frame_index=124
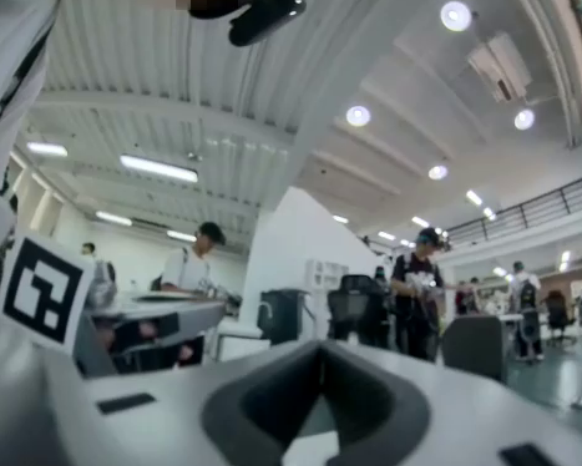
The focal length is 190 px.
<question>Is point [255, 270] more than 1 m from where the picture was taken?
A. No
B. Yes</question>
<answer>B</answer>
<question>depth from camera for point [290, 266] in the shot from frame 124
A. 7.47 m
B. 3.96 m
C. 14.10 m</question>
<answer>B</answer>
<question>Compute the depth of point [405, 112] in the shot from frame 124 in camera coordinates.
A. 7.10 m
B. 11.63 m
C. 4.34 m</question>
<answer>C</answer>
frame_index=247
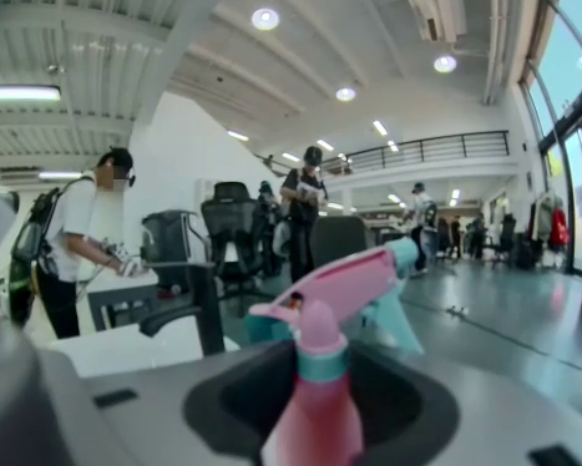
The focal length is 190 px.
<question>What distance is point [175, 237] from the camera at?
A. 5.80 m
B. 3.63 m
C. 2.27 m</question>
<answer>C</answer>
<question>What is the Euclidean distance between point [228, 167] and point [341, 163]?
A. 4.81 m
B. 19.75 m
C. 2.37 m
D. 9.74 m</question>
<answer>A</answer>
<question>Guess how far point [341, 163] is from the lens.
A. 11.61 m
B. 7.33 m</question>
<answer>B</answer>
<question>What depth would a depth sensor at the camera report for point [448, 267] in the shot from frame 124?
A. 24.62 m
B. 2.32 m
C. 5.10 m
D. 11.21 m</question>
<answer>C</answer>
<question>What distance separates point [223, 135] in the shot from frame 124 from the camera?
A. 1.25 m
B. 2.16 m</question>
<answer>B</answer>
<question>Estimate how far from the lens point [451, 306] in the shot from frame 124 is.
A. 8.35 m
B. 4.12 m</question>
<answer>B</answer>
